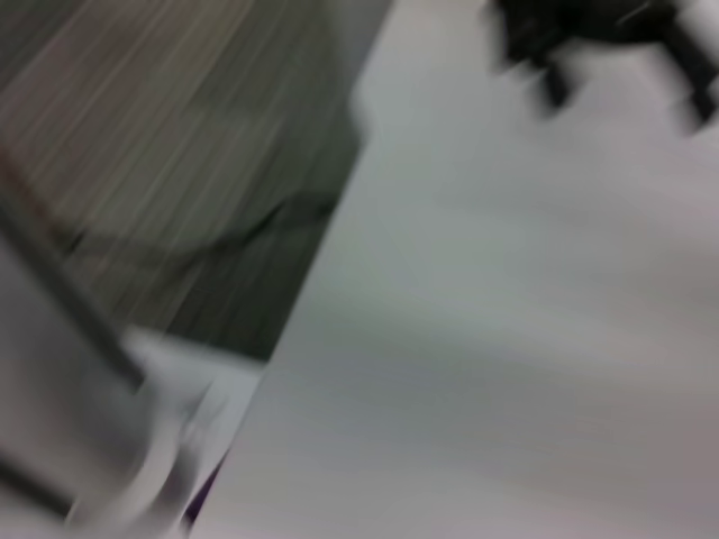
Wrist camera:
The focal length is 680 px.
<question>Is the gap between the camera and the point at (256,53) smaller than 420 cm? Answer yes or no.</question>
<answer>yes</answer>
<question>If I'm looking through this camera, how far away is the point at (165,247)?</question>
<answer>136 cm</answer>
<question>i need the depth for the point at (579,167)</question>
<answer>44 cm</answer>
<question>Could you estimate how far the point at (83,194) is from the camera?</question>
<answer>147 cm</answer>
